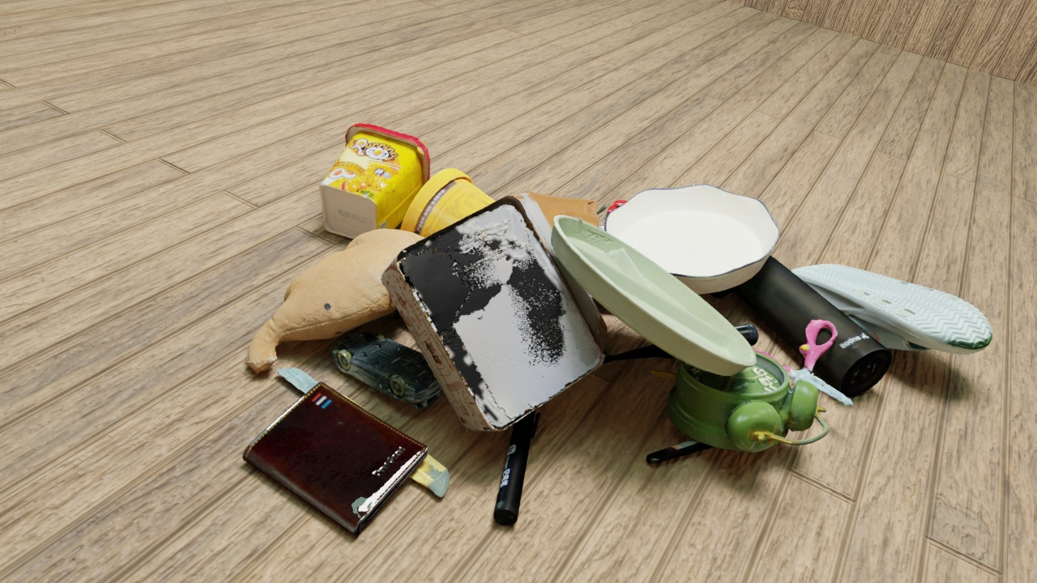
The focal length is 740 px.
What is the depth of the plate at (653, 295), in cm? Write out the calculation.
Edges: (553, 223), (752, 365)
Physical size parallel to the image plane ≈ 23.1 cm
Apparent size = √((752 − 553)² + (365 − 223)²) = 244 px
Depth = focal length × physical size / apparent size = 740 × 23.1 / 244 = 70.1 cm
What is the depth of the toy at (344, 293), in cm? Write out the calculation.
Edges: (248, 366), (421, 237)
Physical size parallel to the image plane ≈ 21.8 cm
Apparent size = √((421 − 248)² + (366 − 237)²) = 216 px
Depth = focal length × physical size / apparent size = 740 × 21.8 / 216 = 74.7 cm
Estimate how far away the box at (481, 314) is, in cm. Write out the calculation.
Edges: (450, 224), (549, 400)
Physical size parallel to the image plane ≈ 19.2 cm
Apparent size = √((549 − 450)² + (400 − 224)²) = 202 px
Depth = focal length × physical size / apparent size = 740 × 19.2 / 202 = 70.3 cm
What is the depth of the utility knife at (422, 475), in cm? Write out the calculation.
Edges: (292, 367), (448, 487)
Physical size parallel to the image plane ≈ 17.5 cm
Apparent size = √((448 − 292)² + (487 − 367)²) = 197 px
Depth = focal length × physical size / apparent size = 740 × 17.5 / 197 = 65.7 cm
